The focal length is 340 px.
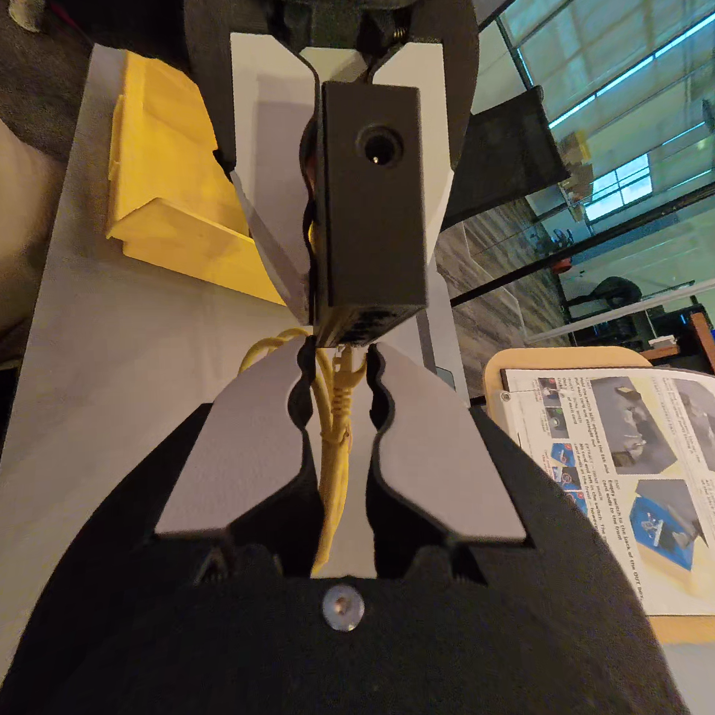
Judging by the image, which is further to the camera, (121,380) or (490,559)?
(121,380)

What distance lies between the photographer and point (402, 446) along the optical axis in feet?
0.264

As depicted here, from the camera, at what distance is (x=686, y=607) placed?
1.235 feet

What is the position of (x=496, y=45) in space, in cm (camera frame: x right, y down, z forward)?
(170.3, -386.2, 453.7)

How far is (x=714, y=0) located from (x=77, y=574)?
23.101 ft

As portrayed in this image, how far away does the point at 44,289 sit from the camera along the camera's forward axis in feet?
0.851

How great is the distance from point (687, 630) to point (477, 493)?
512mm

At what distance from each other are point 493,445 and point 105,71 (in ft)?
1.682

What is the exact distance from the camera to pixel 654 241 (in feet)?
17.099

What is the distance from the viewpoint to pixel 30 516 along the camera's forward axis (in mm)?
213

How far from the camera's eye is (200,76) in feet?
0.359

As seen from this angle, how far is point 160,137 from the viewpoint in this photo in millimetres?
385

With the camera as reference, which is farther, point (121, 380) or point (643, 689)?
point (121, 380)

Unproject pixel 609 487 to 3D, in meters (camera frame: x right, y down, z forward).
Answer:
(0.302, 0.158, 0.424)

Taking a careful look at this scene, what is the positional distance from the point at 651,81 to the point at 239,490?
7.167 metres

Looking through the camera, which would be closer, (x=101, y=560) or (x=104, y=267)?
(x=101, y=560)

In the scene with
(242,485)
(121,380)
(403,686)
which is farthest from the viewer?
(121,380)

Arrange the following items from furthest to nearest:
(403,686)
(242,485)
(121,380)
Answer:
(121,380), (242,485), (403,686)

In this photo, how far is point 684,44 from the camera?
14.959 ft

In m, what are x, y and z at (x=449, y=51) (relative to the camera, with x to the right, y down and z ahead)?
(0.031, -0.104, 0.124)

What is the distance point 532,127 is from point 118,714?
1.580 meters

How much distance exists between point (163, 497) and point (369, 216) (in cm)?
7.3

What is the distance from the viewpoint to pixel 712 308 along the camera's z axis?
4.925m
